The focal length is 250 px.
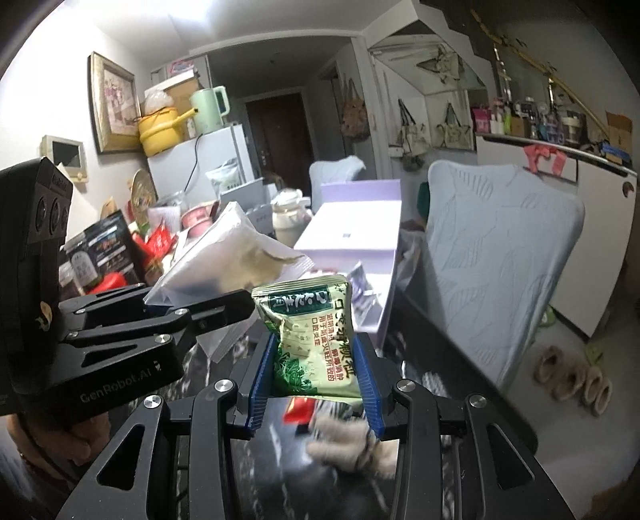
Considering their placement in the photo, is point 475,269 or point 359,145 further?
point 359,145

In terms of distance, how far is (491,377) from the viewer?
1.331ft

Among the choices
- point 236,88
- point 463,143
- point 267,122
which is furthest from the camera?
point 267,122

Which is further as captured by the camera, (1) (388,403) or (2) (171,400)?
(2) (171,400)

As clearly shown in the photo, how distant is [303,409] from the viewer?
241 mm

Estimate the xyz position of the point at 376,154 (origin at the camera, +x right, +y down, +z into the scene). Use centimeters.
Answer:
(52.2, -101.7, 190.0)

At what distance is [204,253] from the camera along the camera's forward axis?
13.3 cm

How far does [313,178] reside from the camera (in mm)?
989

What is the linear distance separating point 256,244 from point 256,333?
0.266 metres

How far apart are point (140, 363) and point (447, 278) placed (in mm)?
634

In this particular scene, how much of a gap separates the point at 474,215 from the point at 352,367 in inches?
22.01

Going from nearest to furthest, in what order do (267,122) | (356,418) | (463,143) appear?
(356,418) → (463,143) → (267,122)

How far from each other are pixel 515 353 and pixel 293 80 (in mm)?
3854

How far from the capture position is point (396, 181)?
579mm

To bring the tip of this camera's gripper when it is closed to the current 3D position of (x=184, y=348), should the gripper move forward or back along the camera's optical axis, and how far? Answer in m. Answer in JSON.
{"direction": "back", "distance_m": 0.039}

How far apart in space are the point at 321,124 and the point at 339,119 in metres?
0.546

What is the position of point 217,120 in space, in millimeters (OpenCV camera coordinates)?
(-479, -748, 973)

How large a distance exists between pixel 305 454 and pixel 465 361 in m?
0.234

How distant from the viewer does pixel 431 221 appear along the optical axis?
2.029ft

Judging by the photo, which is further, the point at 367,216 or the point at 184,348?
the point at 367,216

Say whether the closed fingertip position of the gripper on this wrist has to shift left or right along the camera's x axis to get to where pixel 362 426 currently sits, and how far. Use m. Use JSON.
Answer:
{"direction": "right", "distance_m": 0.041}

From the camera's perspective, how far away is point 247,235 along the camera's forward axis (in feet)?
0.471

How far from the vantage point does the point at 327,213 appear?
631 mm

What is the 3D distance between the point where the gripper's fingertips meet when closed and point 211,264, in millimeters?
75

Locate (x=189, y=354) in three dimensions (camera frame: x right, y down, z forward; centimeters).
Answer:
(-22.7, 14.6, 38.4)

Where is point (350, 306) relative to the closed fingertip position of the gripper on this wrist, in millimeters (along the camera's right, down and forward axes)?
(17, -19, 1)

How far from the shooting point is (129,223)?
809 millimetres
